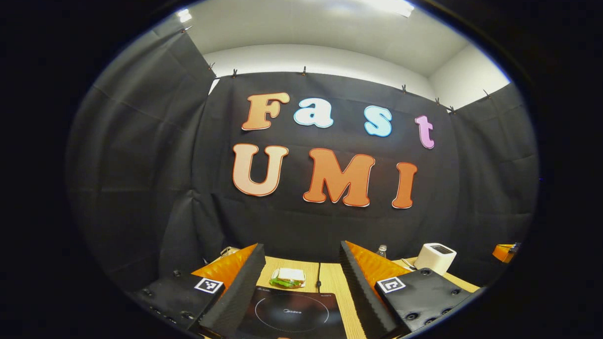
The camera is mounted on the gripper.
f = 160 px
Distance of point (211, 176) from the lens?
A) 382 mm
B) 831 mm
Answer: B
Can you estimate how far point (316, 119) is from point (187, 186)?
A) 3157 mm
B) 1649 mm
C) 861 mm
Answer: C
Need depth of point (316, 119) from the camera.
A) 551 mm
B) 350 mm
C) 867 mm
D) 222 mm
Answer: C
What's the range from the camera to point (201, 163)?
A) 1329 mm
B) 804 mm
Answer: B
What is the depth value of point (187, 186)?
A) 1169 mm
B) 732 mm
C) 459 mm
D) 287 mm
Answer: B
